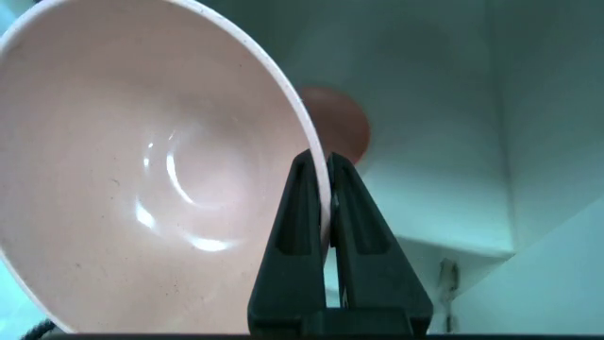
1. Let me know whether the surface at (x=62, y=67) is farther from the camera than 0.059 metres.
Yep
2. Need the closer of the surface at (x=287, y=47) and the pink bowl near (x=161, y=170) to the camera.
The pink bowl near (x=161, y=170)
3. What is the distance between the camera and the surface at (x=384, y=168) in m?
~0.355 metres
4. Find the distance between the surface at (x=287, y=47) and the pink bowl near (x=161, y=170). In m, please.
~0.396 metres
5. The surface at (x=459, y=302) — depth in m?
~0.408 metres
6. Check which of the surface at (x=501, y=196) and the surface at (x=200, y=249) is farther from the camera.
The surface at (x=501, y=196)
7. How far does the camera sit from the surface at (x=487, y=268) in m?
~0.339 metres
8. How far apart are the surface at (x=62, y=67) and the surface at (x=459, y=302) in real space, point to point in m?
~0.472 metres
